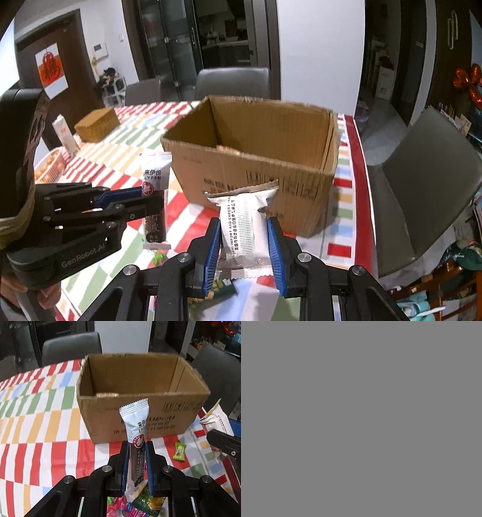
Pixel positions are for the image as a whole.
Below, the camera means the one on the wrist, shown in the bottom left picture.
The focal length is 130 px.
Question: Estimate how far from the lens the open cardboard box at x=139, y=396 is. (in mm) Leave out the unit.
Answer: 178

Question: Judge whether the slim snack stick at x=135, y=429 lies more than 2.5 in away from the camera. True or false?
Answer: True

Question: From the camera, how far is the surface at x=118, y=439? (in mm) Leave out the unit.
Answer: 284

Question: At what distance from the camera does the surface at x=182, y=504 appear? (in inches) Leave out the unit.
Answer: 1.9

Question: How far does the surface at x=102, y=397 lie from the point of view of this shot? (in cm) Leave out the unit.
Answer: 17.6

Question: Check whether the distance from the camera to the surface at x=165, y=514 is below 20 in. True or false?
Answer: True

